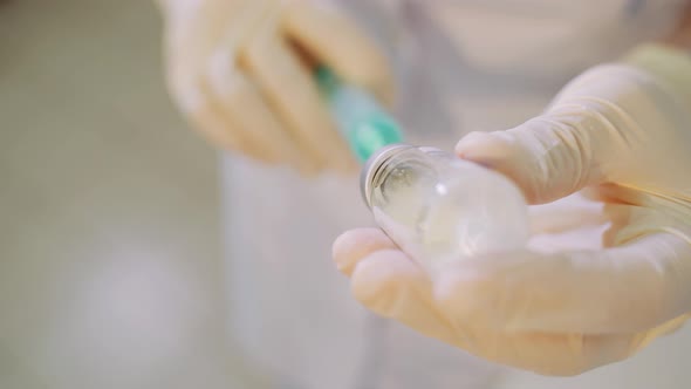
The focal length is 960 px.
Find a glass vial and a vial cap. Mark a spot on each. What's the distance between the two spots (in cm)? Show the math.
Glass vial: pixel (443, 205), depth ≈ 26.4 cm
Vial cap: pixel (376, 168), depth ≈ 28.4 cm
Gap across the image ≈ 2.1 cm
Depth gap = 28.4 - 26.4 = 2.0 cm
Straight-line distance = sqrt(gap across the image^2 + depth gap^2) = sqrt(2.1^2 + 2.0^2) = 2.9 cm
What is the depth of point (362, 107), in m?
0.40
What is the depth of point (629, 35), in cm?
39.5
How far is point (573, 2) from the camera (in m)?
0.38
